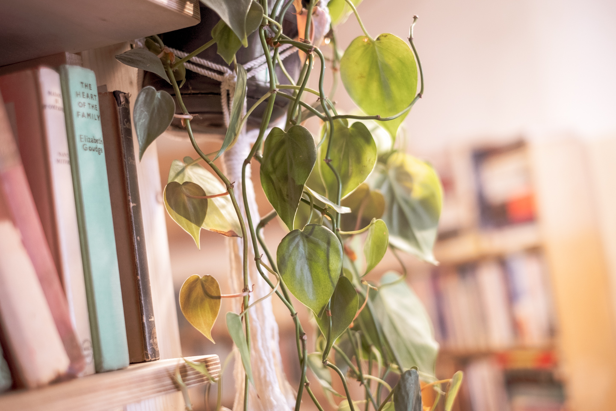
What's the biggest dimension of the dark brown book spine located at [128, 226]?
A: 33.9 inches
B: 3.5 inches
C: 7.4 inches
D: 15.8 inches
C
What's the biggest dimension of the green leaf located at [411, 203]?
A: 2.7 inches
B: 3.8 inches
B
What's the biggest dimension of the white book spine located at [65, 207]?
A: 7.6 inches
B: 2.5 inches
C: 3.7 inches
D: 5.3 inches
A
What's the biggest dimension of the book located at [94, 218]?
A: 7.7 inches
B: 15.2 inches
A
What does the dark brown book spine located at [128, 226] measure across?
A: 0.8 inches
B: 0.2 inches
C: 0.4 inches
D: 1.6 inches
A
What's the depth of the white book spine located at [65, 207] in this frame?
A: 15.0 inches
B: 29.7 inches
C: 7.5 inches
A
